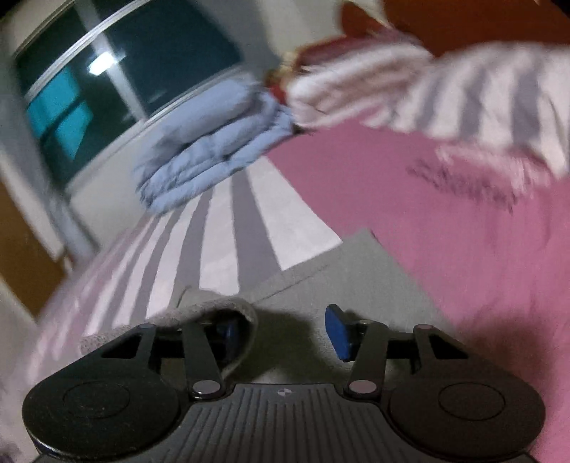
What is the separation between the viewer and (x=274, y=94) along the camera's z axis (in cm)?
69.3

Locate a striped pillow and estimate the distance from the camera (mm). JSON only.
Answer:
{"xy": [445, 89], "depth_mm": 336}

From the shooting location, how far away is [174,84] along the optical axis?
137.8 cm

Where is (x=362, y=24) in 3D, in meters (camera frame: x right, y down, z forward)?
(0.327, -0.947, 0.803)

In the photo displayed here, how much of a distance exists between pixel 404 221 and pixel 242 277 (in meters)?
0.169

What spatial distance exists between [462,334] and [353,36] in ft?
2.843

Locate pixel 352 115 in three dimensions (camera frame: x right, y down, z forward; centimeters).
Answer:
(18.2, -35.9, 65.3)

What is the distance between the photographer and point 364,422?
1.76 inches

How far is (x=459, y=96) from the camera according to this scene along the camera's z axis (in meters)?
0.304

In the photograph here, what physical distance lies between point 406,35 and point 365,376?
3.207 ft

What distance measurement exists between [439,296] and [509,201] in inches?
4.89

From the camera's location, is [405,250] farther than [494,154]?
No

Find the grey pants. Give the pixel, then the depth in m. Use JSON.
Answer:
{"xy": [356, 278], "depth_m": 0.180}

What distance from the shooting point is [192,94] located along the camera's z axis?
142.6 centimetres

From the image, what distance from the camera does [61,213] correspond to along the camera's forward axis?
4.351ft

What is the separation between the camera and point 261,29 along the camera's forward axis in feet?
4.004

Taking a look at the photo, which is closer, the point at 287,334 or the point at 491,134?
the point at 287,334

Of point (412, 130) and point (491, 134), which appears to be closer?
point (491, 134)

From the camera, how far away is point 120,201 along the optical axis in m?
1.534
